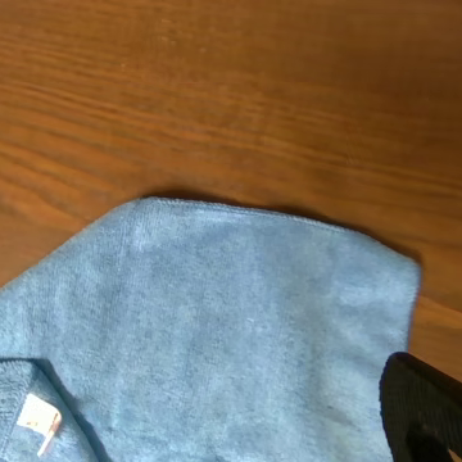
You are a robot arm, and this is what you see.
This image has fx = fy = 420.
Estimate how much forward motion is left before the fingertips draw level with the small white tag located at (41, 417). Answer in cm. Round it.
12 cm
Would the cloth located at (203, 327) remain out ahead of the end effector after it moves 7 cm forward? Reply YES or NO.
YES
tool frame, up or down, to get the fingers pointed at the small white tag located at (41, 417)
Down
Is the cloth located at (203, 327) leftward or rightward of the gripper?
Right
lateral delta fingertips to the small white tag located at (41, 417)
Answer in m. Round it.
Left: 0.09 m
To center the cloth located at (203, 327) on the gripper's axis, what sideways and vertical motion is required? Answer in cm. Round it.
Right: 1 cm / down: 9 cm
